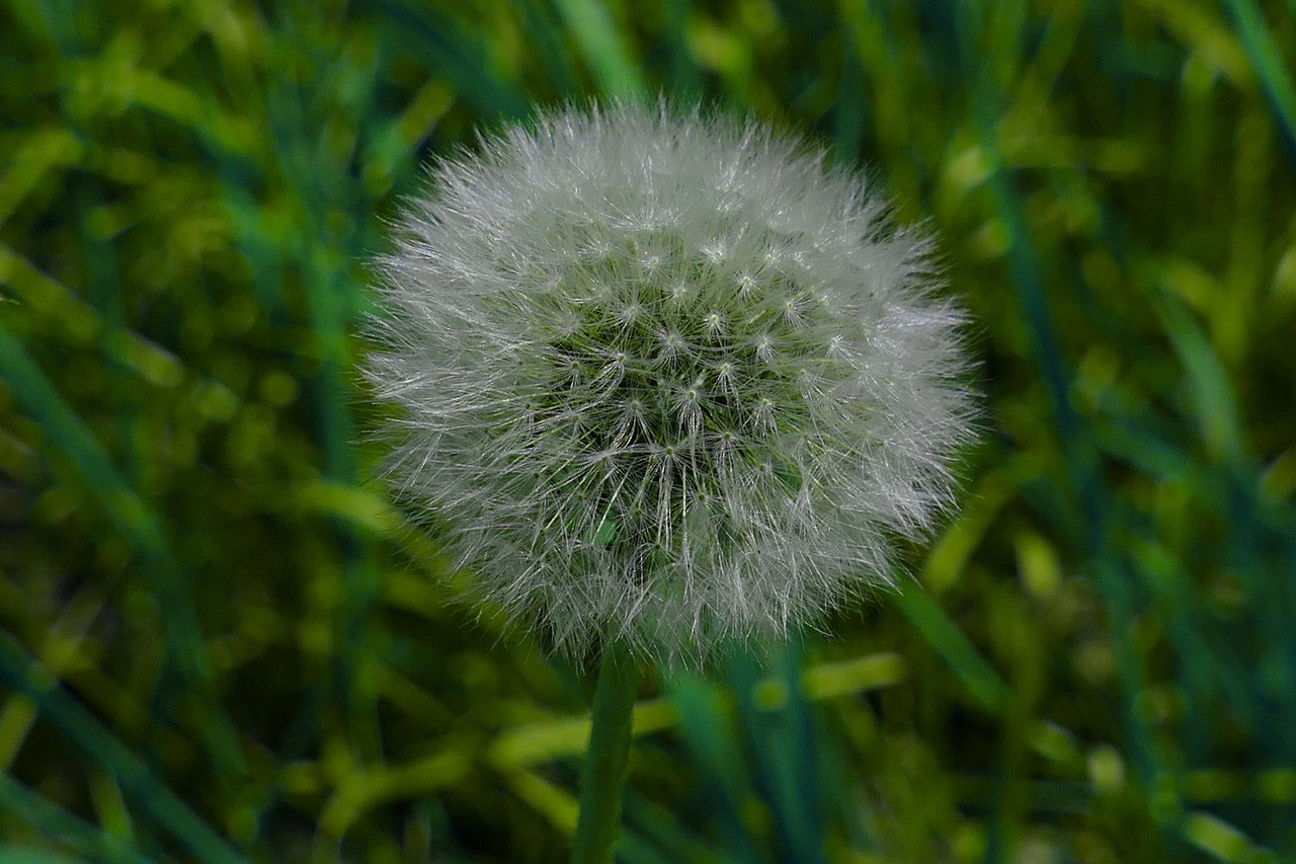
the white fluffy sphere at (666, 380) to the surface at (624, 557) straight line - 1.3 cm.
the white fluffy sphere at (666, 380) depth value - 12.4 cm.
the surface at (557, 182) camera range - 13.3 cm.
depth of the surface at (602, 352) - 12.4 cm.
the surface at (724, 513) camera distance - 12.2 cm.
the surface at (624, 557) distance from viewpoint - 12.0 cm.
